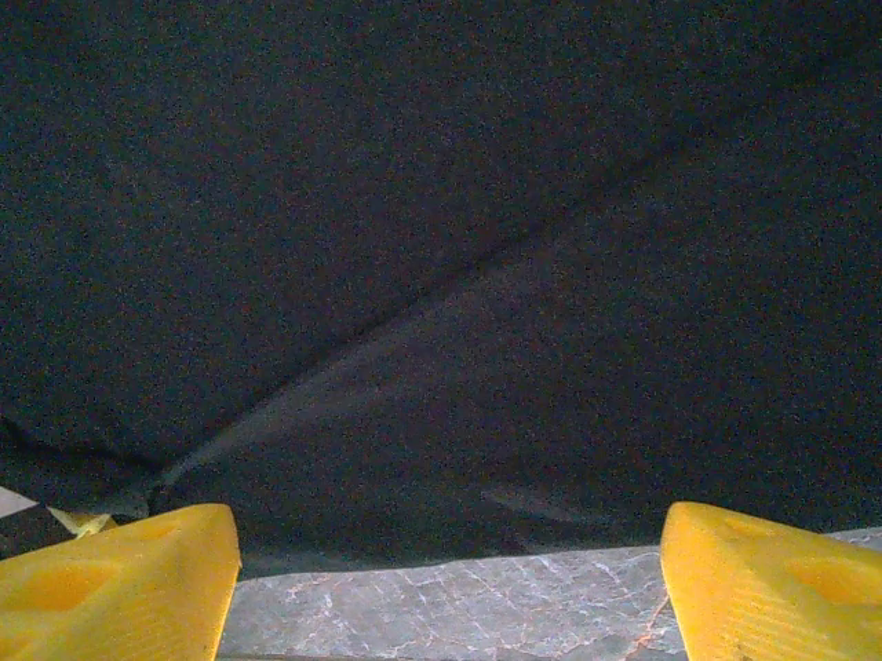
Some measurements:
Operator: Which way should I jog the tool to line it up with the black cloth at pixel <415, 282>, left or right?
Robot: left
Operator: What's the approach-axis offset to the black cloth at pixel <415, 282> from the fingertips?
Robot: 13.4 cm
